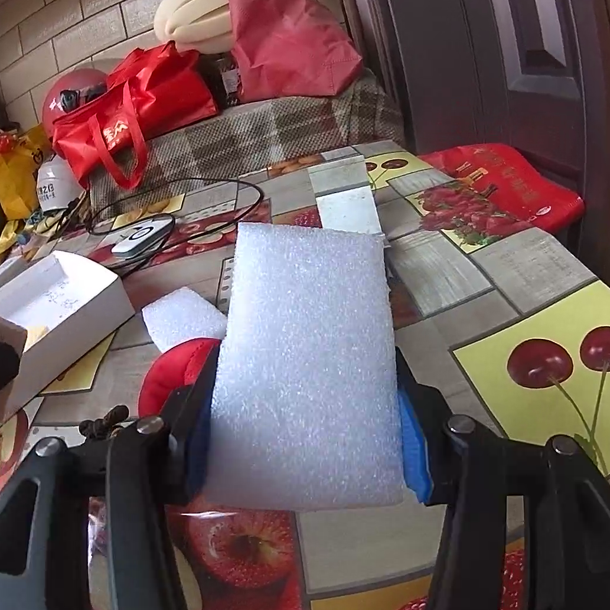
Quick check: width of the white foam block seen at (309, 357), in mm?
51 millimetres.
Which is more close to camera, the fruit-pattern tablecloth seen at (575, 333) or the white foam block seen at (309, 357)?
The white foam block.
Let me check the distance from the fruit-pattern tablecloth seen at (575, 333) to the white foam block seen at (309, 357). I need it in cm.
17.5 centimetres.
